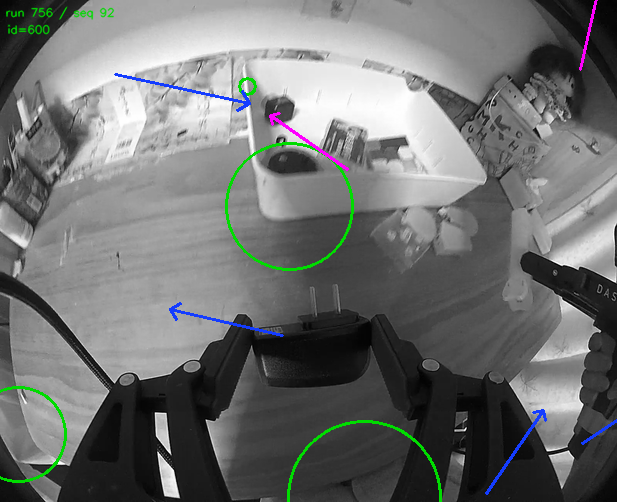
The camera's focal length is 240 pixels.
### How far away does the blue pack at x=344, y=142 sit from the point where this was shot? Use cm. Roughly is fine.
28

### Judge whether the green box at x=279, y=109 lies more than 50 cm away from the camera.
no

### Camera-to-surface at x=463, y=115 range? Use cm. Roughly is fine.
40

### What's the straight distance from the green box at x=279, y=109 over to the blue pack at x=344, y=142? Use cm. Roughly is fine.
10

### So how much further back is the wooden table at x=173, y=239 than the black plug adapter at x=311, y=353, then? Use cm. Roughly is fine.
13

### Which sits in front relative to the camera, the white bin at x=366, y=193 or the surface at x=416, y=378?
surface at x=416, y=378

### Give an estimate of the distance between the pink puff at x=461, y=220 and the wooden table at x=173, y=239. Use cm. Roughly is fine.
39

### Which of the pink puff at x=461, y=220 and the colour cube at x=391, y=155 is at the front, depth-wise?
colour cube

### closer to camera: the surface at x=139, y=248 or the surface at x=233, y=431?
surface at x=233, y=431

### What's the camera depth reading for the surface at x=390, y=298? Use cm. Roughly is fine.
25

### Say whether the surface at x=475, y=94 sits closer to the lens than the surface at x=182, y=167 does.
no

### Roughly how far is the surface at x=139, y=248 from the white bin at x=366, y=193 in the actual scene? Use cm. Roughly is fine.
26

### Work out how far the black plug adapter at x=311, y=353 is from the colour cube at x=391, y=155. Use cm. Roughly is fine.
24

